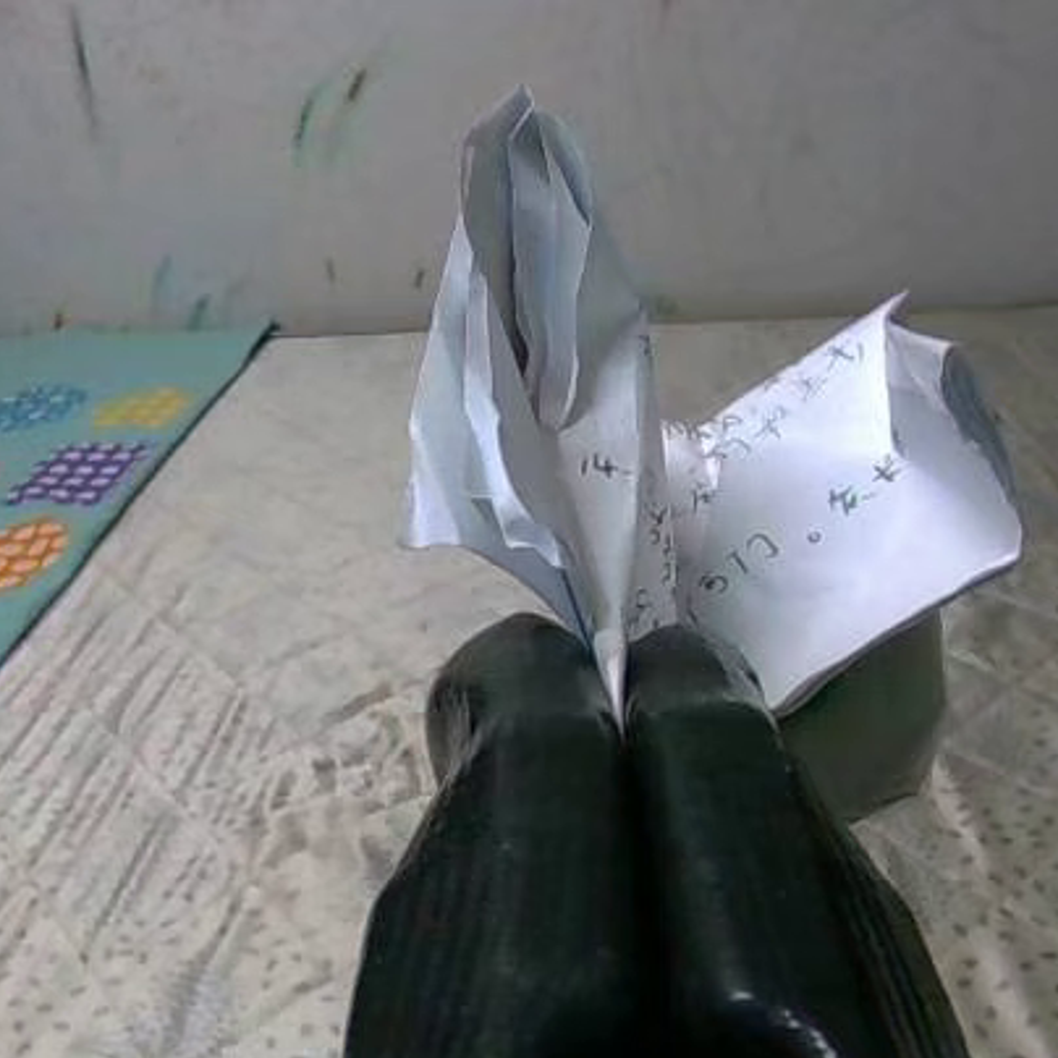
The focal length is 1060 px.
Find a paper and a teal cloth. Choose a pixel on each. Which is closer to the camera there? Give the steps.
Paper: pixel (802, 522), depth ~ 12.7 cm
Teal cloth: pixel (61, 420), depth ~ 121.2 cm
Depths: 12.7 < 121.2
Closer to the camera: paper
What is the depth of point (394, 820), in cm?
64.8
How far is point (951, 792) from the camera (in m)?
0.641
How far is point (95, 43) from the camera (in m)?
1.295
